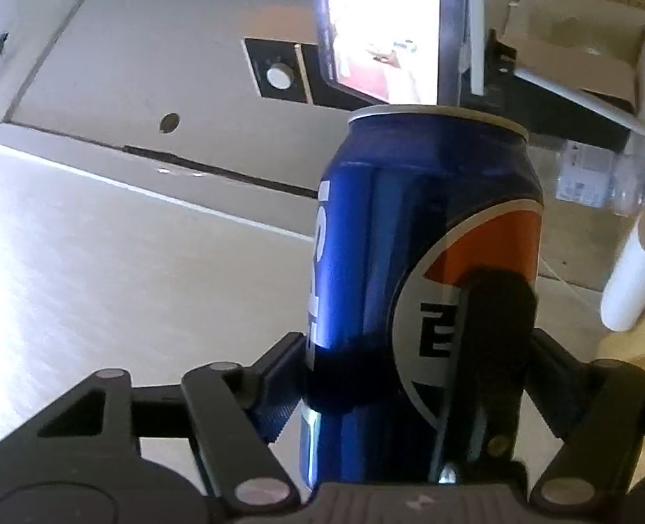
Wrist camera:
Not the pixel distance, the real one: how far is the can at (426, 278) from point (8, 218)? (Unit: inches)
roughly 44.5 inches

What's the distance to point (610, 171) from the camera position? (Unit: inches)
18.0 inches.

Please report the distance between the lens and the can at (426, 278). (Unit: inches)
4.1 inches, roughly.

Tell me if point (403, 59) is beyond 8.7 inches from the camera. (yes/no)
yes

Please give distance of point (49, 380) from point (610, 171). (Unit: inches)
Best guess: 36.1 inches.

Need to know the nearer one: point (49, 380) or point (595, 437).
It looks like point (595, 437) is nearer.

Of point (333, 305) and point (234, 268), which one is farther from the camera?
Point (234, 268) is more distant.

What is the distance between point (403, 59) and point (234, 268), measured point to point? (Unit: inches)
approx 17.9 inches

